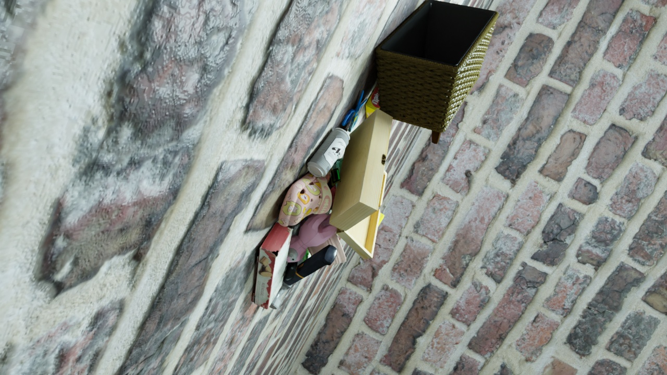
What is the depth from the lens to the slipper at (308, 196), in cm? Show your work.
Edges: (278, 215), (331, 193)
Real size across the line of sight ≈ 11.7 cm
Size in the image = √((331 - 278)² + (215 - 193)²) = 57 px
Focal length ≈ 480 px
Depth = focal length × real size / size in the image = 480 × 11.7 / 57 = 98.5 cm
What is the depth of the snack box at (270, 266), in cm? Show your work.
Edges: (278, 223), (262, 307)
Real size across the line of sight ≈ 18.7 cm
Size in the image = √((278 - 262)² + (307 - 223)²) = 86 px
Depth = focal length × real size / size in the image = 480 × 18.7 / 86 = 104.4 cm
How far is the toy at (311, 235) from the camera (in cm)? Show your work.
Edges: (287, 262), (335, 227)
Real size across the line of sight ≈ 13.9 cm
Size in the image = √((335 - 287)² + (262 - 227)²) = 59 px
Depth = focal length × real size / size in the image = 480 × 13.9 / 59 = 113.1 cm
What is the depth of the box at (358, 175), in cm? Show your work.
Edges: (379, 109), (351, 247)
Real size across the line of sight ≈ 31.6 cm
Size in the image = √((379 - 351)² + (247 - 109)²) = 141 px
Depth = focal length × real size / size in the image = 480 × 31.6 / 141 = 107.6 cm
